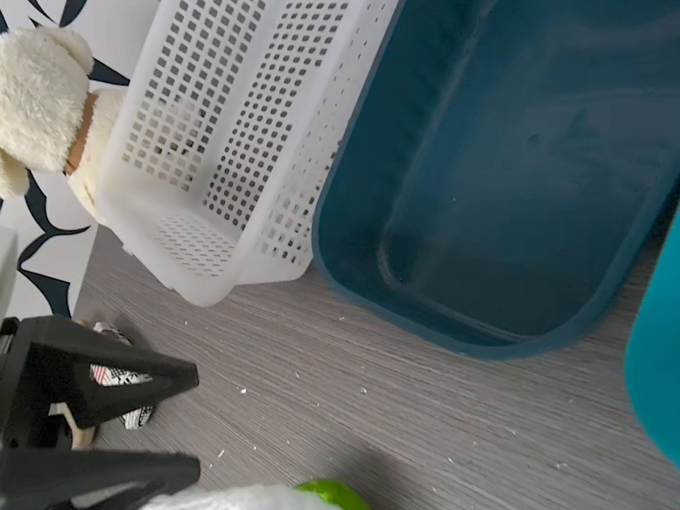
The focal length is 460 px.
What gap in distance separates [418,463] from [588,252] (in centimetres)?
14.6

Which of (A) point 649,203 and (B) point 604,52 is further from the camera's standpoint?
(B) point 604,52

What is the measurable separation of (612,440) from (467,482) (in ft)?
0.244

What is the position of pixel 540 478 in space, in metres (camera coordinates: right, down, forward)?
(0.101, 0.111, 0.260)

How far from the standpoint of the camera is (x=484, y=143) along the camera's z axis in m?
0.326

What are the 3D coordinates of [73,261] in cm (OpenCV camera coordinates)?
(-44.3, 0.7, 68.4)

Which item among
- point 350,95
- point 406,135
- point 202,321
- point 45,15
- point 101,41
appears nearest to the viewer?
point 350,95

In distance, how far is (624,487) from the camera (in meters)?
0.241

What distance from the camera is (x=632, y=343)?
163 mm

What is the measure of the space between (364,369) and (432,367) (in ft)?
0.165

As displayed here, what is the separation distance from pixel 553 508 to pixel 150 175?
41.5cm

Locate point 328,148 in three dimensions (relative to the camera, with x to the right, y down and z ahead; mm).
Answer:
(-11, -62, 300)

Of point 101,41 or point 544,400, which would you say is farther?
point 101,41

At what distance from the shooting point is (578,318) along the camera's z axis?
210 millimetres

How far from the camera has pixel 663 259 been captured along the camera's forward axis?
0.166m

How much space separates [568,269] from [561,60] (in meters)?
0.120

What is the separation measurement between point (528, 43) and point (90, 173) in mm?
394

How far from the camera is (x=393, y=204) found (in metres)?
0.341

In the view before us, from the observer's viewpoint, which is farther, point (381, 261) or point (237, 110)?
point (237, 110)

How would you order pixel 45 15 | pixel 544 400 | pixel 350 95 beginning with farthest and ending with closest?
pixel 45 15 → pixel 350 95 → pixel 544 400

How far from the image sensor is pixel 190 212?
1.552ft

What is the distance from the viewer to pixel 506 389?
0.281 meters

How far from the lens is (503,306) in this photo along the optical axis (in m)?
0.291
